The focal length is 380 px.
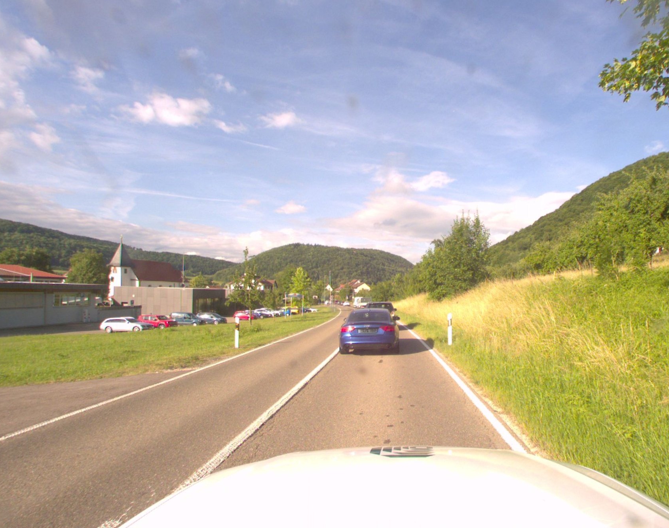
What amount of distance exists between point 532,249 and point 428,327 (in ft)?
138

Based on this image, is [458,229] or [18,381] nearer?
[18,381]

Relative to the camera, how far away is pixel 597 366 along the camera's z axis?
523 centimetres

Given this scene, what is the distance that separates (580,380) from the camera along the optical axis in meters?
5.54

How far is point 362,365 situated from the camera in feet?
30.4

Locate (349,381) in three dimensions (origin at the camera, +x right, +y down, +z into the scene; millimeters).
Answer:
(328, 2280, 7369)

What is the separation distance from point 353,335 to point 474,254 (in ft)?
81.6

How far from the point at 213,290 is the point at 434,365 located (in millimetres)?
73492

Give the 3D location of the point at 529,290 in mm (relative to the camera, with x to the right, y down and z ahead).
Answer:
(9902, 1313, 18123)

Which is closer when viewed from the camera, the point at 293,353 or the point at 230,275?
the point at 293,353

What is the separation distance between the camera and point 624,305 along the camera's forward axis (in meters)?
9.09

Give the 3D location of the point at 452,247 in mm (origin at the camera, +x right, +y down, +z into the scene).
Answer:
(10304, -1409, 32293)

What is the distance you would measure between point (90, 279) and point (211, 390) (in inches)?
3680

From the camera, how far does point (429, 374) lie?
7.81 metres

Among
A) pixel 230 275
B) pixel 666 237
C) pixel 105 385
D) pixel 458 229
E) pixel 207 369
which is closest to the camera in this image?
pixel 105 385

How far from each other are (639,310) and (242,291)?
33952 millimetres

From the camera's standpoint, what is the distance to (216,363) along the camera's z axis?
10473 mm

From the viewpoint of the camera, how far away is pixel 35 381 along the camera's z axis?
11471mm

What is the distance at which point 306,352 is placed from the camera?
12.1m

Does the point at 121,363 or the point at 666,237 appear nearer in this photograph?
the point at 121,363

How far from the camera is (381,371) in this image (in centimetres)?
828

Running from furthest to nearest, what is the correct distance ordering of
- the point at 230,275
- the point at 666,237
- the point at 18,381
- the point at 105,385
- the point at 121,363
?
the point at 230,275 → the point at 666,237 → the point at 121,363 → the point at 18,381 → the point at 105,385

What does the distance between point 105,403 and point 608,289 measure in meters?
13.4
